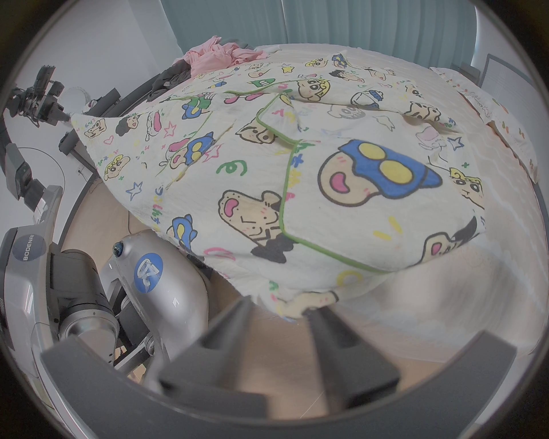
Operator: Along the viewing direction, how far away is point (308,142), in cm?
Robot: The depth is 8.3 centimeters.
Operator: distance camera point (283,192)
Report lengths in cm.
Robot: Around 8.0 centimeters.
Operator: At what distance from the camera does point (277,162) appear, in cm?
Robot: The depth is 8.6 centimeters.
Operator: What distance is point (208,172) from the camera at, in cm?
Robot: Estimated at 10.1 centimeters.
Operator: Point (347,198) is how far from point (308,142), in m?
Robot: I get 0.044 meters.
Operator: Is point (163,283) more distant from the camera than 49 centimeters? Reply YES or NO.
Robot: NO
